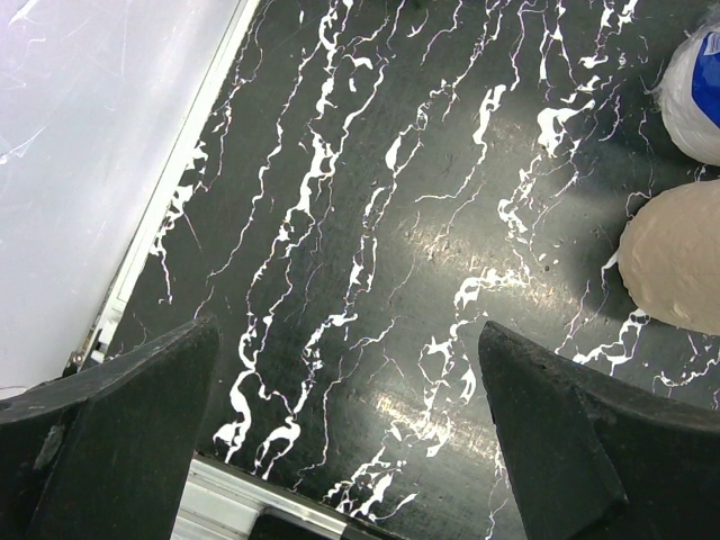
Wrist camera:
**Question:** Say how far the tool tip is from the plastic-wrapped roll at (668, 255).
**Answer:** roughly 266 mm

